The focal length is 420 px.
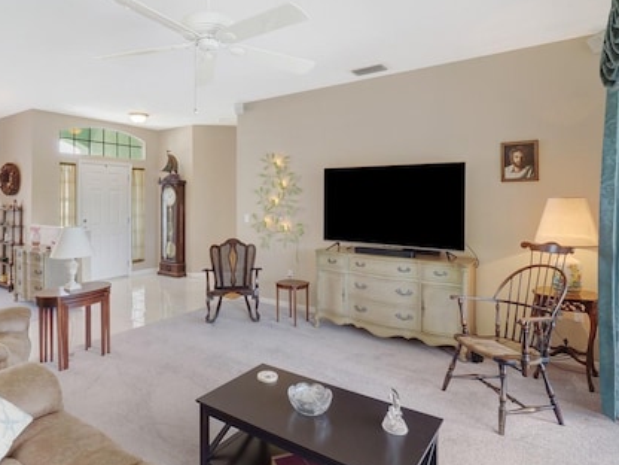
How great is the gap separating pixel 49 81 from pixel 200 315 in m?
3.11

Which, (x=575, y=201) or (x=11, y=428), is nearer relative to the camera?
(x=11, y=428)

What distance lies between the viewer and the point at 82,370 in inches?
122

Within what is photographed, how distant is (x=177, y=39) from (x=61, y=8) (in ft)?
2.89

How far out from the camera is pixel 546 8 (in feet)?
9.95

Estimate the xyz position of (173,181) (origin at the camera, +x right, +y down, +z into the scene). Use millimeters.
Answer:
(-2381, -894, 6885)

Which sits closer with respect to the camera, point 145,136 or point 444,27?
point 444,27

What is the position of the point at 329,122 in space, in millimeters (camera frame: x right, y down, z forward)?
(199, -1279, 4835)

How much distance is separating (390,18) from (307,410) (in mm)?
2687

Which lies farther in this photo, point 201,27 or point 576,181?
point 576,181

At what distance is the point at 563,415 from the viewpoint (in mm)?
2920

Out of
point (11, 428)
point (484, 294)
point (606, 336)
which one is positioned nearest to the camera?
point (11, 428)

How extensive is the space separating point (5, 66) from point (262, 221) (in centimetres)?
328

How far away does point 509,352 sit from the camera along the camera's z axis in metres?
2.82

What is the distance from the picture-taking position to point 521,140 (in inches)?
152

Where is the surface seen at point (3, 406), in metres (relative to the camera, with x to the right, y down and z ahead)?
(-1.14, 0.65, 1.45)

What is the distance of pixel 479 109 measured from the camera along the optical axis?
13.2 ft

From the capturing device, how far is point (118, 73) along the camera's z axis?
3998 millimetres

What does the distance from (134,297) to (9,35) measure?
3551mm

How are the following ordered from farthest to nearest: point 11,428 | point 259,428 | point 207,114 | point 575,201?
point 207,114, point 575,201, point 259,428, point 11,428

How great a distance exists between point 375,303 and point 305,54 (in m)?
2.41

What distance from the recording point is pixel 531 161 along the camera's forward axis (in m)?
3.82

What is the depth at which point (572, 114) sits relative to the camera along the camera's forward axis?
3.66 metres
